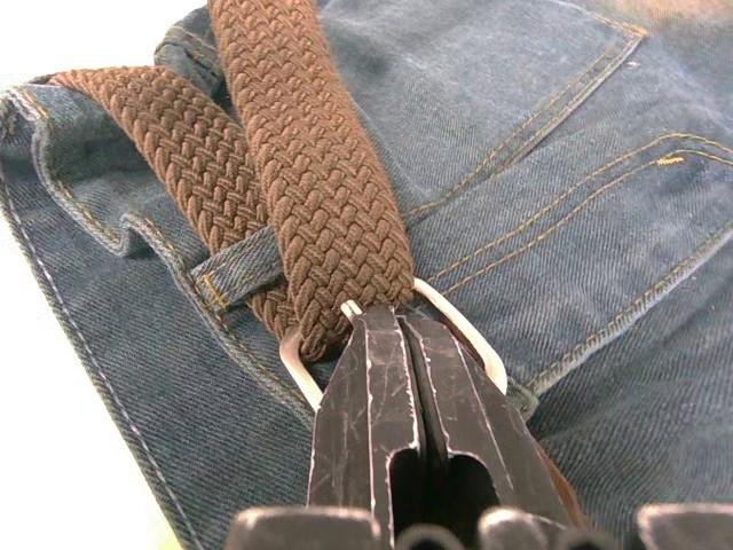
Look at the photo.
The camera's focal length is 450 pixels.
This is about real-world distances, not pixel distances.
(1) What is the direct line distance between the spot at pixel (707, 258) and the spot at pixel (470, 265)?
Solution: 2.9 inches
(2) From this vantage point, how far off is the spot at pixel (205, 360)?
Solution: 4.8 inches
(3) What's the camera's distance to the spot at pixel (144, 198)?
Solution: 5.5 inches
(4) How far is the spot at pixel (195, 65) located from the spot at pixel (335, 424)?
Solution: 5.3 inches
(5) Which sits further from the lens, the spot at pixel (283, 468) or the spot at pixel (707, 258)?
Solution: the spot at pixel (707, 258)
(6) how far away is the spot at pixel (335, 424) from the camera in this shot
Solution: 2.5 inches
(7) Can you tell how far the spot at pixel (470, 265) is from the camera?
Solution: 5.2 inches
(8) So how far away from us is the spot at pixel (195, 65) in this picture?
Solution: 5.8 inches
